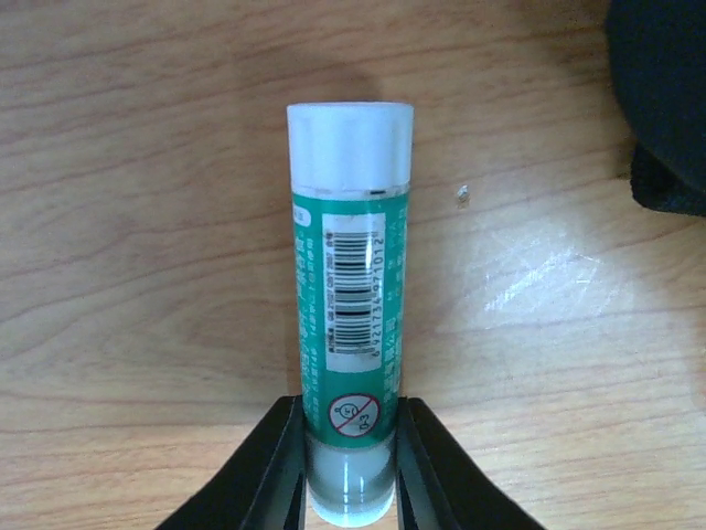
[request] Let me know the depth of the glue stick at (348, 308).
[reply] 72 mm
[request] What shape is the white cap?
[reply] A short cylinder
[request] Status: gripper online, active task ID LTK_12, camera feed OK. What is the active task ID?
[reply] LTK_12
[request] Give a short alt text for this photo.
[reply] A gripper's dark jaws are around the lower end of a green and white tube on a wood-grain surface.
[request] Is point (213, 508) or point (478, 211) the nearer one?
[reply] Point (213, 508)
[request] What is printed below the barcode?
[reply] A round 0-3 age warning symbol
[request] What depth would a depth sensor at the camera report for point (605, 329)?
[reply] 94 mm
[request] is the camera less than 36 mm away from point (135, 104)
(Y/N)
[reply] N
